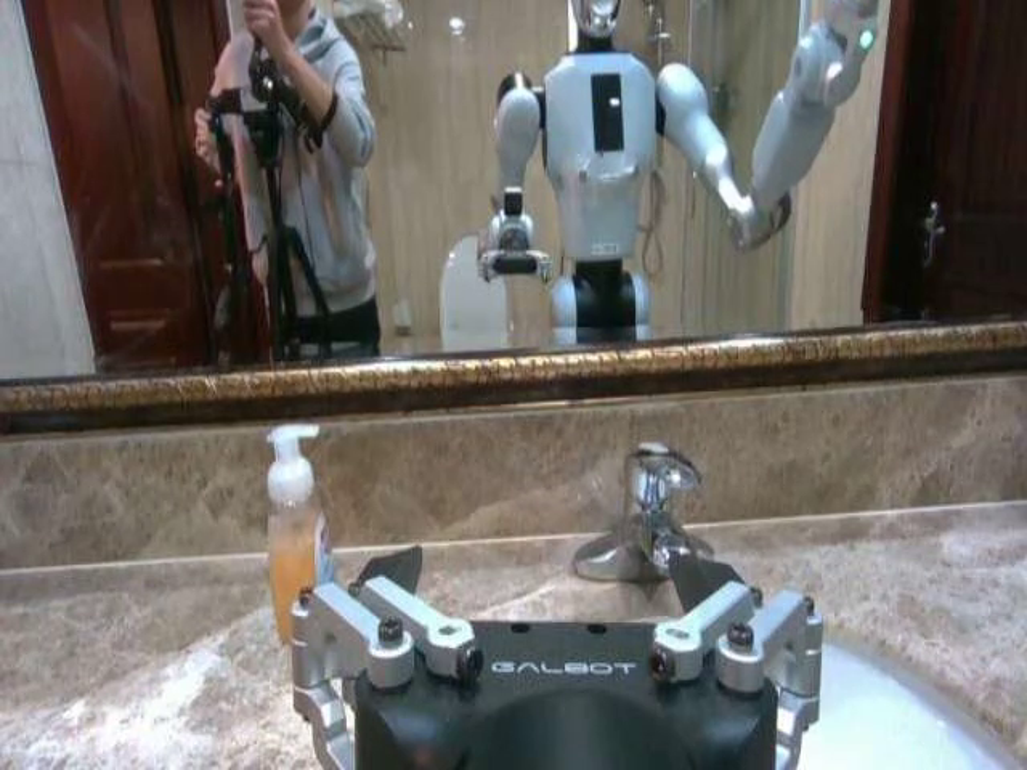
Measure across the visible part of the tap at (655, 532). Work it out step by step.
True size ≈ 12.4 cm
Opposite edges: (629, 582), (692, 464)
Size in the image = √((692 - 629)² + (582 - 464)²) = 134 px
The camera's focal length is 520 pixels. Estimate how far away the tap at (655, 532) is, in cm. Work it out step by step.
Distance = focal length · true size / size in the image = 520 · 12.4 / 134 = 48.1 cm
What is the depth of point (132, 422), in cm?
54.6
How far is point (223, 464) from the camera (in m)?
0.553
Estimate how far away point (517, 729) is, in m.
0.094
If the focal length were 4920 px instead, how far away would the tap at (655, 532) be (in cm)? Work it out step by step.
Distance = focal length · true size / size in the image = 4920 · 12.4 / 134 = 455.3 cm
